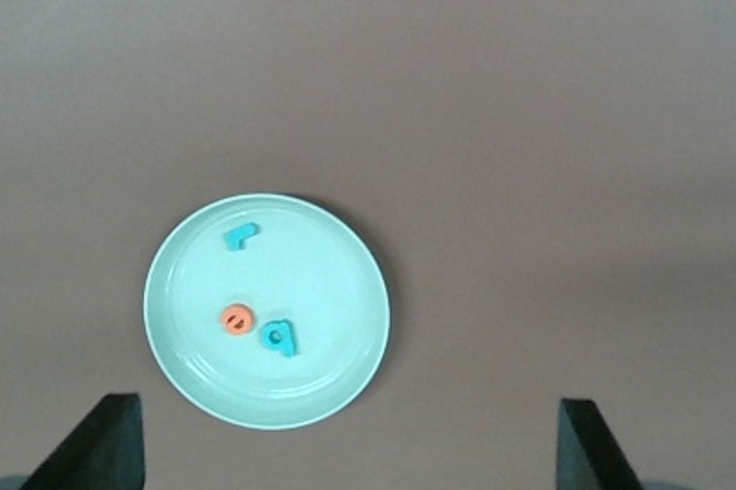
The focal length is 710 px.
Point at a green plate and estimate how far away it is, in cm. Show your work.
Pixel: (327, 274)
Edge pixels: (143, 311), (390, 311)
Apparent span = 390 - 143 = 247 px
Physical span ~ 20.0 cm
Depth = focal length * physical span / apparent span = 710 * 20.0 / 247 = 57.5 cm
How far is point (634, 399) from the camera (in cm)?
59.5
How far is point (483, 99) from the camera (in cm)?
56.0
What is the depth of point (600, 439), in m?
0.127
